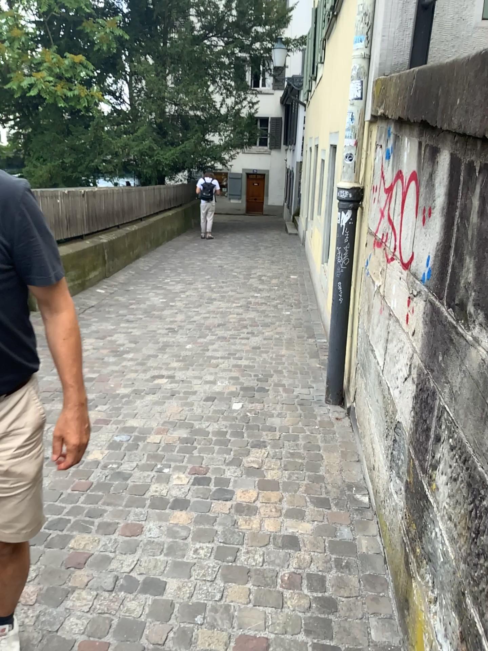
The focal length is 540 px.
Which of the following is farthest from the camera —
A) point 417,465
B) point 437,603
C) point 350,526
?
point 350,526

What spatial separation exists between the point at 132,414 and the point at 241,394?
74cm

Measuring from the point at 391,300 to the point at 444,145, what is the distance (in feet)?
2.24

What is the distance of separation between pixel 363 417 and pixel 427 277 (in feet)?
4.49

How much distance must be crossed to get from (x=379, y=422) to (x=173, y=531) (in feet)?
3.27

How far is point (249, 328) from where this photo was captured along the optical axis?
4.98 meters

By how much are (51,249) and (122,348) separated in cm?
330

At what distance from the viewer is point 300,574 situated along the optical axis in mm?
1955

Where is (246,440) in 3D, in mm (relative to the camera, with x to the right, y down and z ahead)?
(20, 673, 2994)

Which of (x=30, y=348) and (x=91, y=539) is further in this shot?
(x=91, y=539)

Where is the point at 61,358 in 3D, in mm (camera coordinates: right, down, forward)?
(-450, 99, 1339)

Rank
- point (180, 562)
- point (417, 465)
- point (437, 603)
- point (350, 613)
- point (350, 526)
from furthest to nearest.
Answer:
1. point (350, 526)
2. point (180, 562)
3. point (350, 613)
4. point (417, 465)
5. point (437, 603)

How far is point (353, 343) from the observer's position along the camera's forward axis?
9.99ft

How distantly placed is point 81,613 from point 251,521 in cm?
76

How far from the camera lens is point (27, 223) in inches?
45.8

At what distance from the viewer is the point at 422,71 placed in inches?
61.2

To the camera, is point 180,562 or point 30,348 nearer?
point 30,348

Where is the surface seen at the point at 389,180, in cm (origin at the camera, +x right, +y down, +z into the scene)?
(59, -55, 218)

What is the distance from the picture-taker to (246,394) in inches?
142

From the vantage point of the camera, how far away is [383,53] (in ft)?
8.56

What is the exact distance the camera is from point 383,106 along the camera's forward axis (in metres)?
2.36

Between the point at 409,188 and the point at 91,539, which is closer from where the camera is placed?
the point at 409,188

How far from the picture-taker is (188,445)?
292cm
